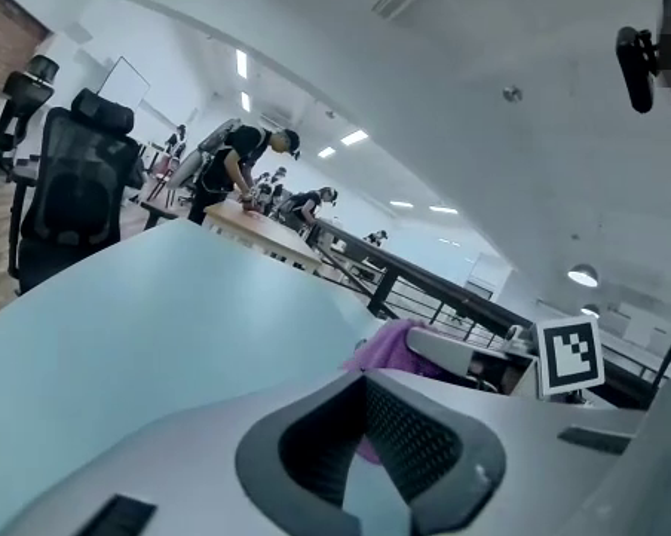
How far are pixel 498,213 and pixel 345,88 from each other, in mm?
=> 2813mm
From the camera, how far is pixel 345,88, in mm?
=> 1825mm
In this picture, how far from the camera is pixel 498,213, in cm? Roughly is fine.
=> 286cm
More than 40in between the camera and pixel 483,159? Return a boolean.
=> True
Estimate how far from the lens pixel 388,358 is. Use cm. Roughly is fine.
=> 21cm
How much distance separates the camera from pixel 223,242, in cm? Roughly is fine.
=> 77cm
